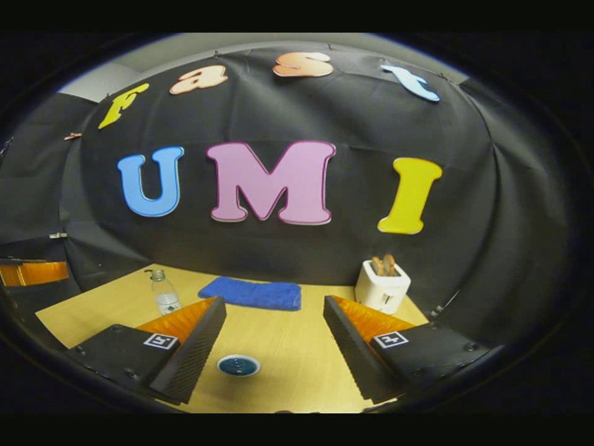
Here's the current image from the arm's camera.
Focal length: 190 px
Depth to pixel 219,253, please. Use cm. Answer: 62.6 cm
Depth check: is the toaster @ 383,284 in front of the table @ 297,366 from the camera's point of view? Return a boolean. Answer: false
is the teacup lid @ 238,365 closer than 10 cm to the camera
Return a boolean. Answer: false
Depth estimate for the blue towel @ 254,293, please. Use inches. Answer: 24.1 in
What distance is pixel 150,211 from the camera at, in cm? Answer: 55.5 cm
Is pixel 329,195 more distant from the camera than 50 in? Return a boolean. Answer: false
